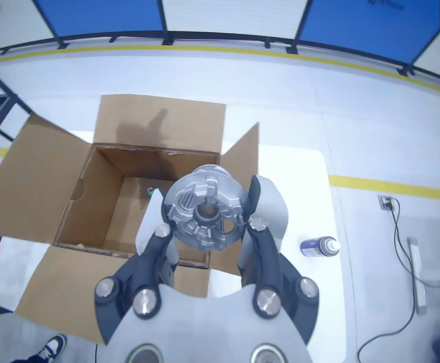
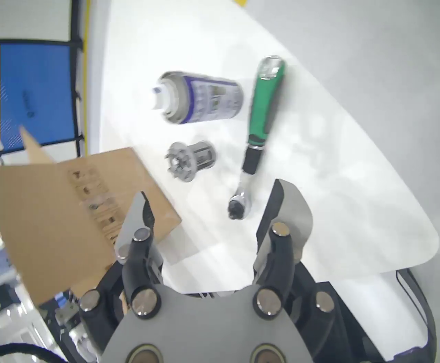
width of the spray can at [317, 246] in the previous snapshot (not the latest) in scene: 44 millimetres
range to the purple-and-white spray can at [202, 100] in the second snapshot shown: 153 millimetres
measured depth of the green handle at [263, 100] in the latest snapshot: 170 millimetres
